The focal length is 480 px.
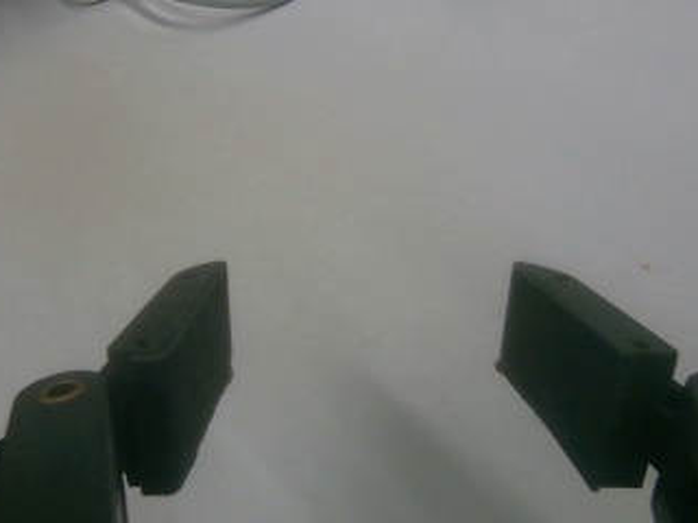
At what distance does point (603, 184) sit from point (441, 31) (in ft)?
0.44

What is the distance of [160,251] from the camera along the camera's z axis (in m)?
0.20

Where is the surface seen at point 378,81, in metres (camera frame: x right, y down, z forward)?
(0.015, -0.095, 0.251)

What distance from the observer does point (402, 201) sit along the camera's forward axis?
0.20 m

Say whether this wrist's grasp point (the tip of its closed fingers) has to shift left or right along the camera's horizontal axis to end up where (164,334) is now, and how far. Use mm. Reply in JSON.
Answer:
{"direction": "left", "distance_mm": 31}

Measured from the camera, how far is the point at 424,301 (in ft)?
0.58

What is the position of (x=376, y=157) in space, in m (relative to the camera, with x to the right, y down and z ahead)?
(0.012, -0.048, 0.220)

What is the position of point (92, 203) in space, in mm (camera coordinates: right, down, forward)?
(-118, -27, 211)

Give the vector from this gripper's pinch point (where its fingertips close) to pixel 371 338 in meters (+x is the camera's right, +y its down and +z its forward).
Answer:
(0.005, 0.021, 0.058)

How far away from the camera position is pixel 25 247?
200 mm

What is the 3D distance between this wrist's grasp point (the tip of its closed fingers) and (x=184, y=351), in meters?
0.05

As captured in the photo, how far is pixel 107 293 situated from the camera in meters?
0.19

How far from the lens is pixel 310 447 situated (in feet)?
0.49

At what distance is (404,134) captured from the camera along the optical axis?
0.749ft

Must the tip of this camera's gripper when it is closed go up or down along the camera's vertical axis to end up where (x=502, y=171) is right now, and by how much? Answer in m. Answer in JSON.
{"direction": "up", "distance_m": 0.046}

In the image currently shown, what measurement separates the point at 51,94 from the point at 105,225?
10.9 centimetres

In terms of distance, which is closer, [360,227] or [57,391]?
[57,391]

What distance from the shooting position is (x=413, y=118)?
0.23 m

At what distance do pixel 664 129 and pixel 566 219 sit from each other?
0.08m

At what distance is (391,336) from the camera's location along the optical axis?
0.17 meters

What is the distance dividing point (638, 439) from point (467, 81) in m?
0.21

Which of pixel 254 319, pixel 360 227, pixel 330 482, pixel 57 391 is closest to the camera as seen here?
pixel 57 391

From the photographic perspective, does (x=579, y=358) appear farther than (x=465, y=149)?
No

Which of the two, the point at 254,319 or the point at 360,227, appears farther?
the point at 360,227

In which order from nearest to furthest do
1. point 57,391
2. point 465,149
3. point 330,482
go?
point 57,391, point 330,482, point 465,149

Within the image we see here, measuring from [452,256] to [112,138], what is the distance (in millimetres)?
177

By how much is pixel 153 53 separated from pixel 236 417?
0.22 m
